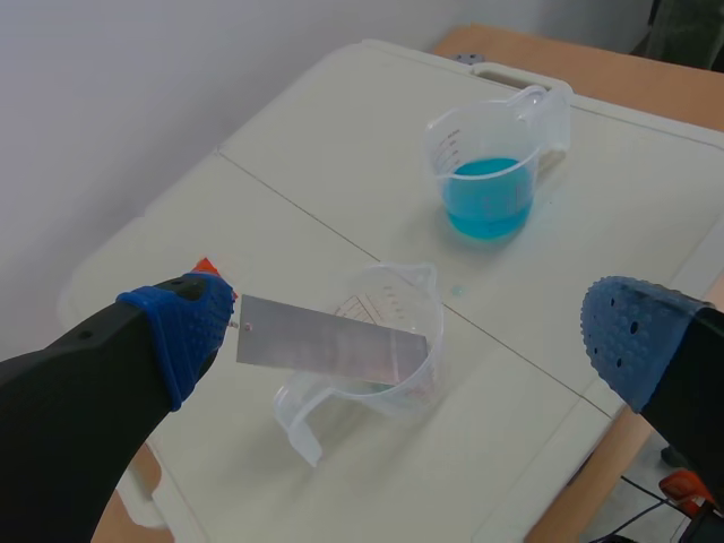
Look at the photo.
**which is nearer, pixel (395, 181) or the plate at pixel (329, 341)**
the plate at pixel (329, 341)

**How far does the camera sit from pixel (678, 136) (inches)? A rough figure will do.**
15 in

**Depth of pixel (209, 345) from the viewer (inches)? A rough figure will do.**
4 in

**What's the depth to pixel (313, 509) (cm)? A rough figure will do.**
31 cm

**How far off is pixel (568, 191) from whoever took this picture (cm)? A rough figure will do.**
39 cm

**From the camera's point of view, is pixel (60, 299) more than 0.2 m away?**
yep

